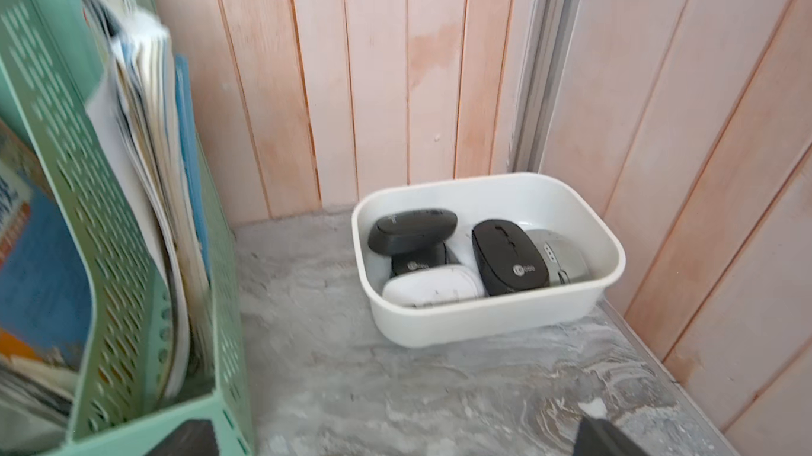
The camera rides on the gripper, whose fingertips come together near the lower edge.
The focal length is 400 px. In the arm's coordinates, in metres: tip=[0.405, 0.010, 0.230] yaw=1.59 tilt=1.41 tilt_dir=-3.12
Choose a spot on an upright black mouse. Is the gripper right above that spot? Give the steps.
Upright black mouse: pixel (502, 257)
Where the gripper would land: below the picture
Offset right in the picture ≈ 0.086 m
Offset up in the picture ≈ 0.236 m
Picture right, in the arm's axes = (cos(yaw), sin(yaw)) = (cos(1.59), sin(1.59)) = (-0.019, 1.000)
Picture up, in the arm's axes = (-sin(yaw), cos(yaw)) = (-1.000, -0.019)
Move = offset right · picture right + offset up · picture up = 0.086 · (-0.019, 1.000) + 0.236 · (-1.000, -0.019) = (-0.238, 0.082) m
Goal = tip + move = (0.405, 0.010) + (-0.238, 0.082) = (0.167, 0.092) m
Length of the move = √((-0.238)² + 0.082²) = 0.252 m
Lined up (within 0.02 m)? 0.252 ≥ 0.02, so no
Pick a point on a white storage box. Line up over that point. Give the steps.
White storage box: pixel (467, 323)
Where the gripper would land: below the picture
Offset right in the picture ≈ 0.046 m
Offset up in the picture ≈ 0.178 m
Picture right, in the arm's axes = (cos(yaw), sin(yaw)) = (cos(1.59), sin(1.59)) = (-0.019, 1.000)
Picture up, in the arm's axes = (-sin(yaw), cos(yaw)) = (-1.000, -0.019)
Move = offset right · picture right + offset up · picture up = 0.046 · (-0.019, 1.000) + 0.178 · (-1.000, -0.019) = (-0.179, 0.043) m
Goal = tip + move = (0.405, 0.010) + (-0.179, 0.043) = (0.226, 0.053) m
Length of the move = √((-0.179)² + 0.043²) = 0.184 m
Lined up before the move (within 0.02 m)? 0.184 ≥ 0.02, so no
